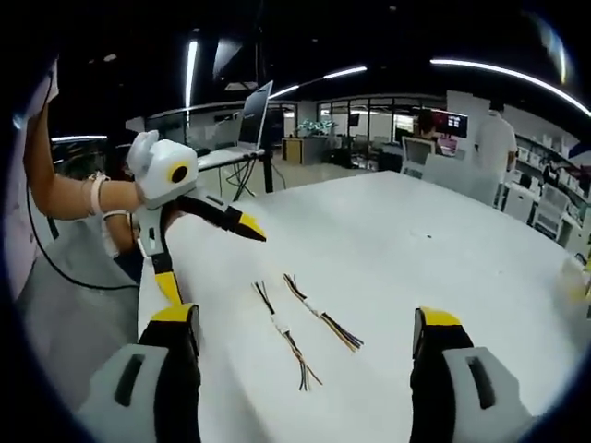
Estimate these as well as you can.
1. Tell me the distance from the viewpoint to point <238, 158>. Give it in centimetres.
approx. 56.5 centimetres
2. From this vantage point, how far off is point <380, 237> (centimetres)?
approx. 39.8 centimetres
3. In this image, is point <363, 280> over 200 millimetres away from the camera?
yes
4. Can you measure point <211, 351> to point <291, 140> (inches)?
approx. 199.5 inches
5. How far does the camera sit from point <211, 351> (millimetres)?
approx. 178 millimetres
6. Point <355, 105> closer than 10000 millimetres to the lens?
yes
